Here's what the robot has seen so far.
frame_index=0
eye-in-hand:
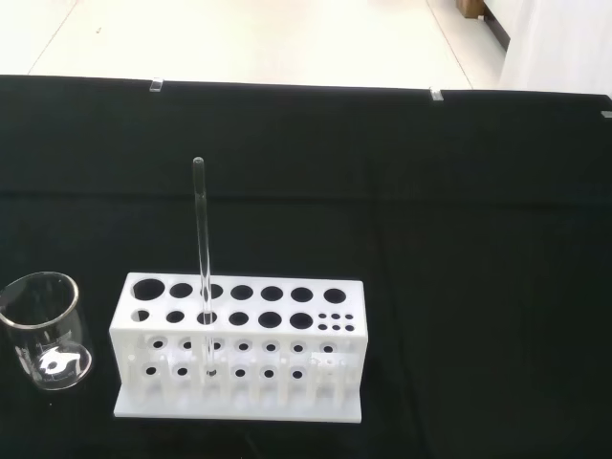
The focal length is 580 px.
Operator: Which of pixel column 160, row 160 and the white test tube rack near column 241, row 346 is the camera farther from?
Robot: Pixel column 160, row 160
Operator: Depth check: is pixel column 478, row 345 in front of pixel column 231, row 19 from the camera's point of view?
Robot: Yes
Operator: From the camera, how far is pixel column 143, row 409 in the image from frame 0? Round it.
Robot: 55cm
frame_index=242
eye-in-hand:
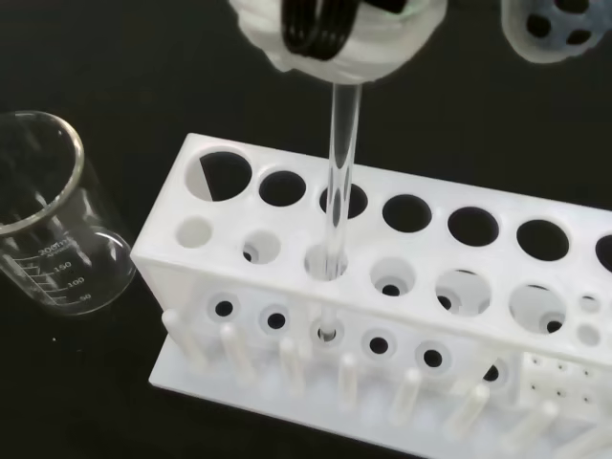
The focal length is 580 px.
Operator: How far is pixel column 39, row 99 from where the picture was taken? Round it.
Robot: 42cm
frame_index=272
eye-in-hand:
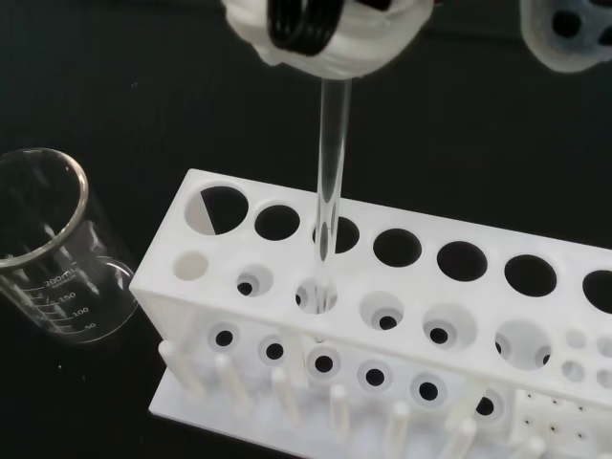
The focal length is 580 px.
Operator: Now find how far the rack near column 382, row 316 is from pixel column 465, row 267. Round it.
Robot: 6cm
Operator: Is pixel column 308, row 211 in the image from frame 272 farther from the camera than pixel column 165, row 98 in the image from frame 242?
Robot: No
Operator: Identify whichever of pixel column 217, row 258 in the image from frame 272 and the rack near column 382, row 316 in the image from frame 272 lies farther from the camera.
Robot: The rack near column 382, row 316 in the image from frame 272
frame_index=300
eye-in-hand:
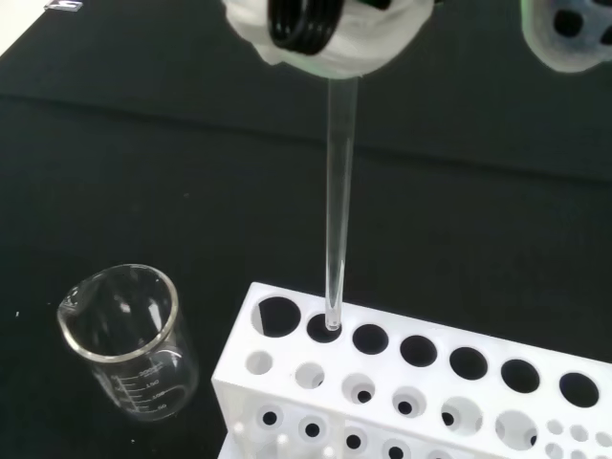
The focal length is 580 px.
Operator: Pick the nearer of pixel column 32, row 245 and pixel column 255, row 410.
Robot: Pixel column 255, row 410
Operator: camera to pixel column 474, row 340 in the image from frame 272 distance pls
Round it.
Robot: 24cm
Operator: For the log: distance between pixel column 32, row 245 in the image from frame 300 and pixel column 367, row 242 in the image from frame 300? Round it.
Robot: 29cm
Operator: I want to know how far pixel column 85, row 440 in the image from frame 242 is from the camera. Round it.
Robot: 29cm
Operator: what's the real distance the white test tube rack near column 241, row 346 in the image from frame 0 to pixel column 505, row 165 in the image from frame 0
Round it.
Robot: 56cm
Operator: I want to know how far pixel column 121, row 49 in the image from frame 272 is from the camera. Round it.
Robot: 48cm
